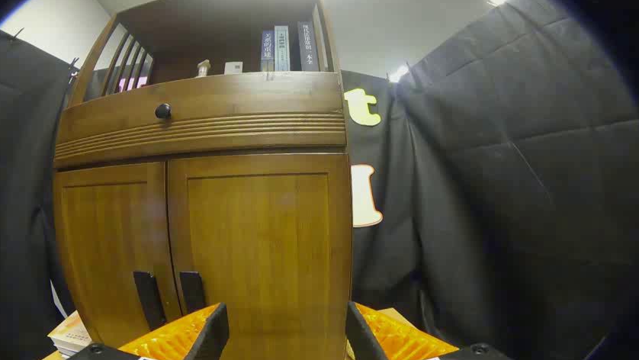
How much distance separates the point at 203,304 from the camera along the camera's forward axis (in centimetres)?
29.1

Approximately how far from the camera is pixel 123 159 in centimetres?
30.5

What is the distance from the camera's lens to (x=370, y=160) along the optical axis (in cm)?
116.3

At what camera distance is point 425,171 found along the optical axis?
1.01 m

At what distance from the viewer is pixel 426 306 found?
2.700 ft

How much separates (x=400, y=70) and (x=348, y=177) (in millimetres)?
1270

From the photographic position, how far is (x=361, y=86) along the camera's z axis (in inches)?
47.34

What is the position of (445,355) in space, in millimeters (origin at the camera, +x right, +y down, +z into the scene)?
(54, 75, 63)

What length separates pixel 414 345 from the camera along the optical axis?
82 millimetres

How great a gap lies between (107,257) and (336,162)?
1.396 feet

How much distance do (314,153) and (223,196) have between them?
14.8cm

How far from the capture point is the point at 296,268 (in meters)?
0.33

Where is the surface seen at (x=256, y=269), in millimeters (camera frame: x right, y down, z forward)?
(-90, 148, 325)

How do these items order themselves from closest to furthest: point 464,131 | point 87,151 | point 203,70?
point 87,151, point 203,70, point 464,131

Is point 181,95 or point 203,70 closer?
point 181,95

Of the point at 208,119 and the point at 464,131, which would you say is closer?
the point at 208,119

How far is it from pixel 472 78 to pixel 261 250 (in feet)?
3.20

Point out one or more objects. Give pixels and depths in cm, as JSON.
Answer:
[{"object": "round knob", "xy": [163, 110], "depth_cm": 31.3}, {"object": "brown wooden shoe cabinet", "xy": [203, 229], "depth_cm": 31.6}]
